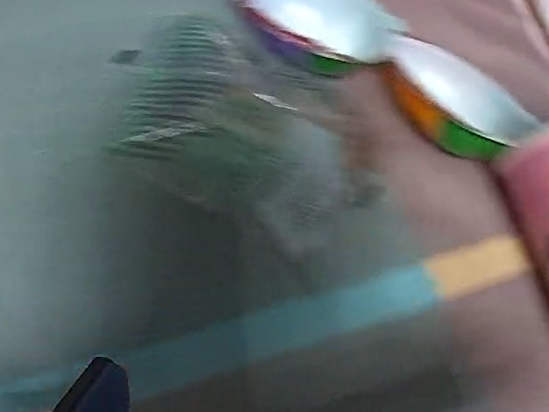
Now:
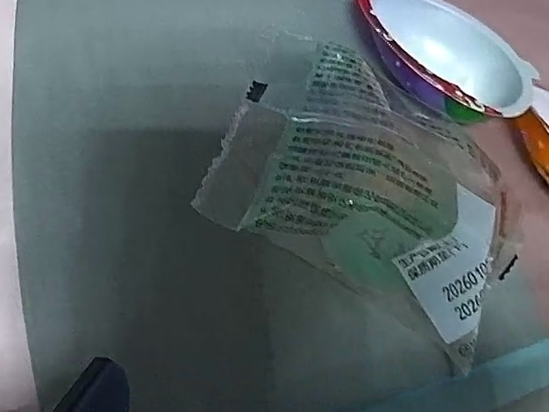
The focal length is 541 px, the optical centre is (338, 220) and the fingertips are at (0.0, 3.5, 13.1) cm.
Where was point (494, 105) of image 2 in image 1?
[352, 54]
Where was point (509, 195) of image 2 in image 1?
[377, 137]
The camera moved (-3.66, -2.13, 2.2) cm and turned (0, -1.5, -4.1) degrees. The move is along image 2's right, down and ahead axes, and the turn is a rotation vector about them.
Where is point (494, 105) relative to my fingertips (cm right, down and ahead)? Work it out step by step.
In image 1: (352, 54)
Lens distortion: small
Without the rotation = (352, 54) rotated by (0, 1.5, 4.1) degrees = (378, 56)
Shift in x = 378 - 494 = -116 px
Pixels from centre = 378 - 338 = 40 px
Depth = (focal length · move right - pixels from centre · move ahead) / shift = (541 · (-3.66) - 40 · 2.2) / (-116) = (-1980.06 - 88) / (-116) = -2068.06 / (-116) = 17.8 cm
Right of the camera ≈ 5.4 cm
Down from the camera ≈ -3.9 cm
From the fingertips = (right, down, depth) - fingertips = (5.4, -3.9, 17.8) - (0.0, 3.5, 13.1) = (5.4, -7.4, 4.7) cm
Between the fingers? no
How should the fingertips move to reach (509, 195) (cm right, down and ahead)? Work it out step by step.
In image 1: (377, 137)
Lens distortion: small
Without the rotation = (377, 137) rotated by (0, 1.5, 4.1) degrees = (397, 140)
Shift in x = 397 - 509 = -112 px
Pixels from centre = 397 - 338 = 59 px
Depth = (focal length · move right - pixels from centre · move ahead) / shift = (541 · (-3.66) - 59 · 2.2) / (-112) = (-1980.06 - 129.8) / (-112) = -2109.86 / (-112) = 18.8 cm
Right of the camera ≈ 6.1 cm
Down from the camera ≈ -0.9 cm
From the fingertips = (right, down, depth) - fingertips = (6.1, -0.9, 18.8) - (0.0, 3.5, 13.1) = (6.1, -4.4, 5.7) cm
Between the fingers? no
